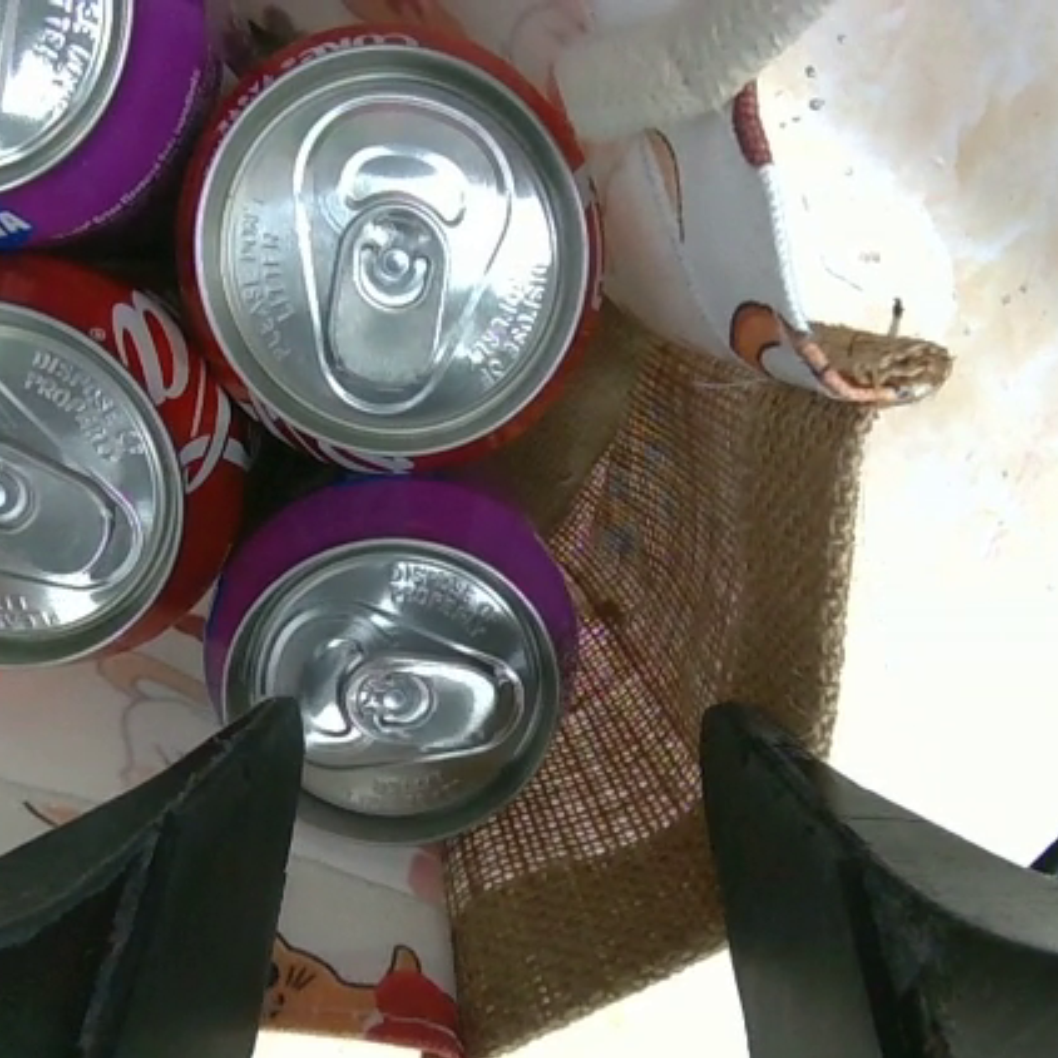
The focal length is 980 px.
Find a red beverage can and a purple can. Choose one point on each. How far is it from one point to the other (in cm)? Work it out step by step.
Red beverage can: at (23, 452), depth ≈ 13.3 cm
Purple can: at (402, 607), depth ≈ 14.7 cm
Gap in the image plane ≈ 5.5 cm
Depth gap = 14.7 − 13.3 = 1.4 cm
Distance = √(gap in the image plane² + depth gap²) = √(5.5² + 1.4²) = 5.7 cm
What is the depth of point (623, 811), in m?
0.166
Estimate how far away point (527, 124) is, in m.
0.129
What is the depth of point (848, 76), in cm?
23.7
